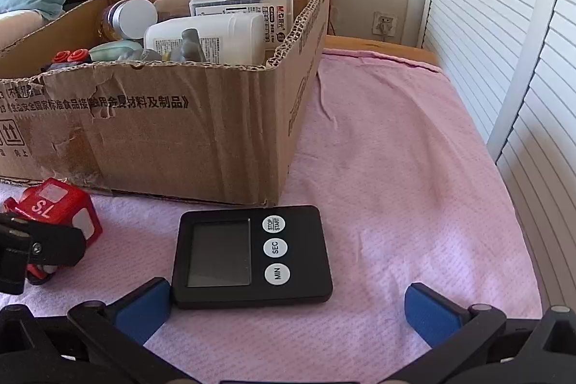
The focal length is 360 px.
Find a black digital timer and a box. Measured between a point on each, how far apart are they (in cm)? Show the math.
Black digital timer: pixel (254, 256), depth ≈ 15.7 cm
Box: pixel (132, 130), depth ≈ 15.3 cm
Gap in the image plane ≈ 8.1 cm
Depth gap = 15.7 - 15.3 = 0.4 cm
Distance = sqrt(gap in the image plane^2 + depth gap^2) = sqrt(8.1^2 + 0.4^2) = 8.1 cm
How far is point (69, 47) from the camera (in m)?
0.293
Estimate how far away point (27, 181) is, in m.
0.195
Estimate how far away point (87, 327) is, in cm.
7.3
